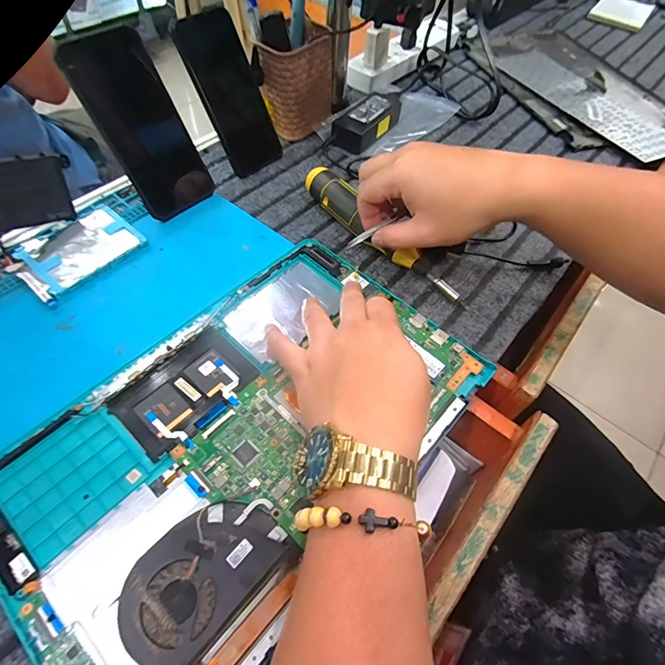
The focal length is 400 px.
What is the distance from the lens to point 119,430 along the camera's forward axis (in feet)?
1.001

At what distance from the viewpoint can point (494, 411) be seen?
0.359 metres

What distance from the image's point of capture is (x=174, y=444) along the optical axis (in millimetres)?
297

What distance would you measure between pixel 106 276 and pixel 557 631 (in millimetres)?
478

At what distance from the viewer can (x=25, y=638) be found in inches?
9.13

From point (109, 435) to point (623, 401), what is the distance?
4.522 feet

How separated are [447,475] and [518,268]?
23.1cm

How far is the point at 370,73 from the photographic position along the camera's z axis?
600 millimetres

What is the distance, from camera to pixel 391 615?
186mm

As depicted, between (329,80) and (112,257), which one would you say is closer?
(112,257)

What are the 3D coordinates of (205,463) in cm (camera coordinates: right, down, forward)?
(-9.3, 9.6, 29.0)

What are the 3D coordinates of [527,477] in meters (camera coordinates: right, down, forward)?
(0.151, 0.113, 0.308)

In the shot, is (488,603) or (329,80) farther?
(329,80)

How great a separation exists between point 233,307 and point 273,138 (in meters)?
0.260

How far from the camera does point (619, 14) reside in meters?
0.863

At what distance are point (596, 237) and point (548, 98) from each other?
454 millimetres

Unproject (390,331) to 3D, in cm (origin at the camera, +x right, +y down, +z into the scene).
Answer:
(4.2, -0.1, 28.4)

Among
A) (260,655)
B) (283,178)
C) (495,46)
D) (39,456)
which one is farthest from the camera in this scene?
(495,46)

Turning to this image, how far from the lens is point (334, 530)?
20.7 cm

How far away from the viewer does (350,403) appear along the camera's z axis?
0.248 metres

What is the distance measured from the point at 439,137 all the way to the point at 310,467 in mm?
522

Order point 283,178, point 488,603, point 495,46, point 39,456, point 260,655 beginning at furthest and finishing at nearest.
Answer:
point 495,46 > point 283,178 > point 488,603 > point 39,456 > point 260,655

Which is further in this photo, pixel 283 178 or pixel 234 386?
pixel 283 178
